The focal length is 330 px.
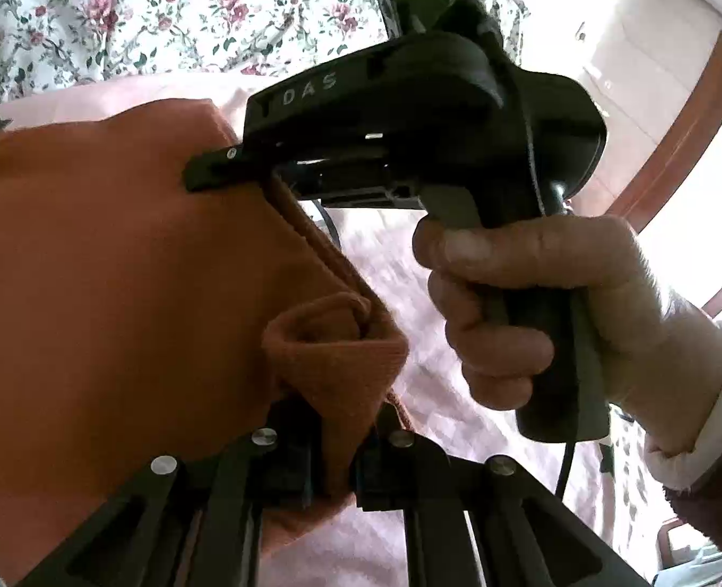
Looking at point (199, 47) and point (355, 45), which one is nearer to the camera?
point (199, 47)

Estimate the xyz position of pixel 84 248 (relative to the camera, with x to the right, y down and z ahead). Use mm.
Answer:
(-123, -20, 110)

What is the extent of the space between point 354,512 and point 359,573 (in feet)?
0.12

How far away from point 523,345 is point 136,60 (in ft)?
1.28

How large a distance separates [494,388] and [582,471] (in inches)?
10.77

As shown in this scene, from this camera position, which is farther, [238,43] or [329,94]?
[238,43]

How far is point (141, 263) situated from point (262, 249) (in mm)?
50

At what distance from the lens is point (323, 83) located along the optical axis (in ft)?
0.28

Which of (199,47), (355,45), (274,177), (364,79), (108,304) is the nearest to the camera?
(364,79)

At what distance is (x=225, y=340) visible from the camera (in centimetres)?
11.3

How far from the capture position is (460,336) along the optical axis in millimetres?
109

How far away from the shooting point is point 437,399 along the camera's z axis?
210 mm

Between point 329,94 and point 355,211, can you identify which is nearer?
point 329,94

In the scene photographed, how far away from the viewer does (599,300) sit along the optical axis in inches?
3.40

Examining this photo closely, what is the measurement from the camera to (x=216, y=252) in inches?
4.73

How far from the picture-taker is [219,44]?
0.26 meters

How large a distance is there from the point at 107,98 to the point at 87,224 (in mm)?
211

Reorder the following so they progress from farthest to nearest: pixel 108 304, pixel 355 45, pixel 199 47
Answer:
pixel 355 45
pixel 199 47
pixel 108 304

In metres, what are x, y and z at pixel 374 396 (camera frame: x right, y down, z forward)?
(0.004, 0.027, 0.085)

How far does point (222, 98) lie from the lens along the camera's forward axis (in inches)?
11.09

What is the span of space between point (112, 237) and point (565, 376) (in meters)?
0.19

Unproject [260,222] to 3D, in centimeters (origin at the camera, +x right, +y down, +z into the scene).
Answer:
(-4.0, -2.9, 12.7)

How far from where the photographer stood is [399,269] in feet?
0.87
